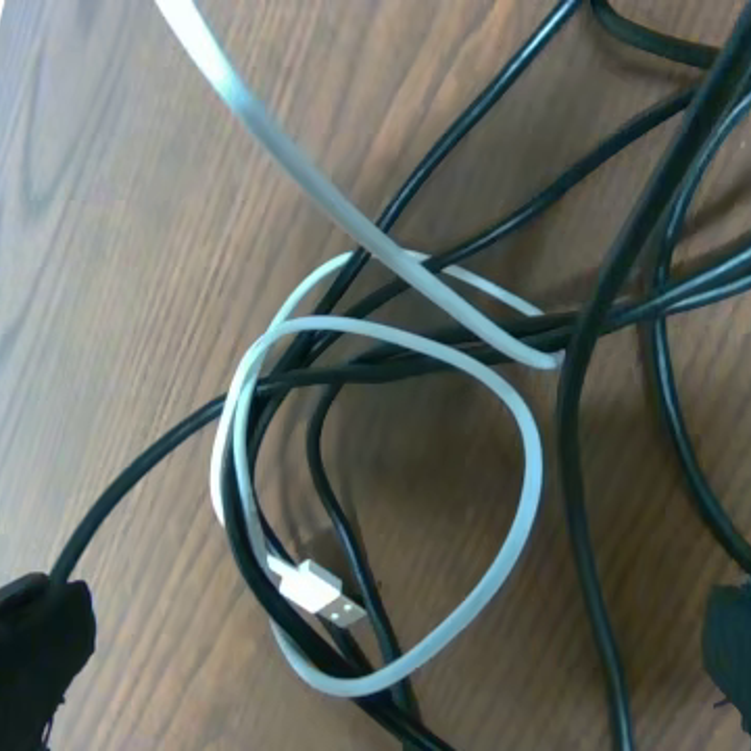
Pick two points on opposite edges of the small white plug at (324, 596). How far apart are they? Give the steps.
Real span ≈ 3.0 cm
Edge pixels: (283, 567), (358, 621)
Span in pixels = √((358 - 283)² + (621 - 567)²) = 92 px
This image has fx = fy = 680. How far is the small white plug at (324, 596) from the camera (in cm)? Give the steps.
Distance from the camera = focal length · real span / span in pixels = 680 · 3.0 / 92 = 22.2 cm
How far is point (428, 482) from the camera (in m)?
0.202
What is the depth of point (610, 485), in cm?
17.1
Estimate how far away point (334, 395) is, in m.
0.223
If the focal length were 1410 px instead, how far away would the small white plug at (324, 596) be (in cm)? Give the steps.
Distance from the camera = focal length · real span / span in pixels = 1410 · 3.0 / 92 = 46.0 cm
